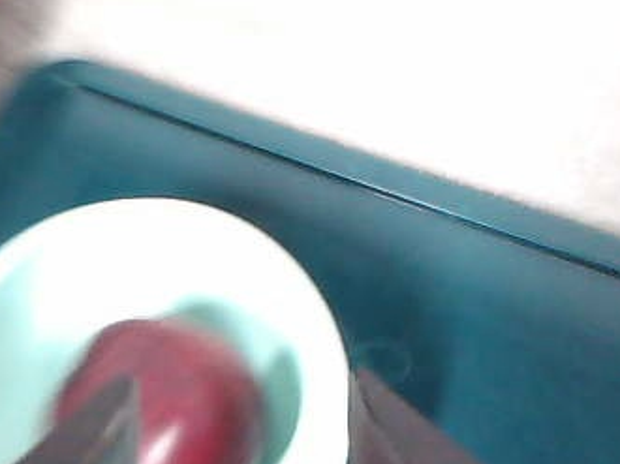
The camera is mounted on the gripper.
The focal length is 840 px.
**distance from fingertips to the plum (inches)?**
4.3

